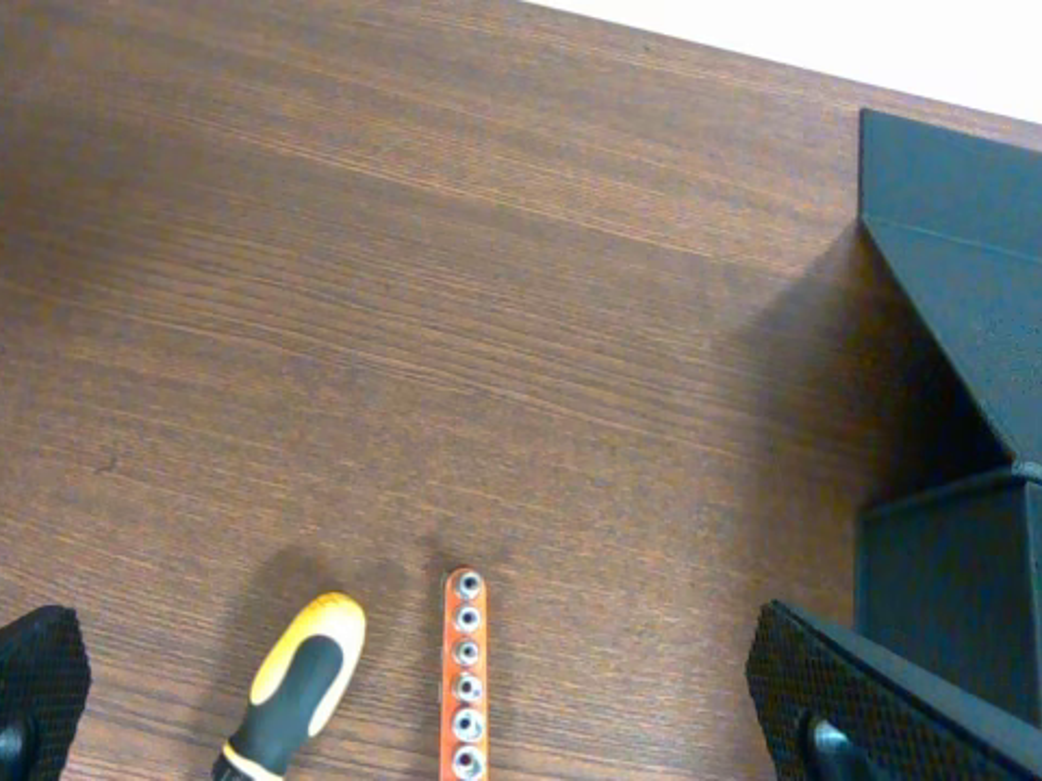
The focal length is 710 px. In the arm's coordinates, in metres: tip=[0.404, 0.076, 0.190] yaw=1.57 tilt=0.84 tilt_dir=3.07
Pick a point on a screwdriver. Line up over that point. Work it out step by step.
Screwdriver: at (313, 660)
Spot straight below the gripper: (382, 661)
Error right in the picture ≈ -0.025 m
Error up in the picture ≈ -0.001 m
Picture right, in the arm's axes = (cos(yaw), sin(yaw)) = (cos(1.57), sin(1.57)) = (0.001, 1.000)
Picture up, in the arm's axes = (-sin(yaw), cos(yaw)) = (-1.000, 0.001)
Move = error right · picture right + error up · picture up = -0.025 · (0.001, 1.000) + (-0.001) · (-1.000, 0.001) = (0.001, -0.025) m
Target = tip + move = (0.404, 0.076) + (0.001, -0.025) = (0.405, 0.051) m
Distance to move = √(0.001² + (-0.025)²) = 0.025 m
Lined up to begin with (within 0.02 m)? 0.025 ≥ 0.02, so no
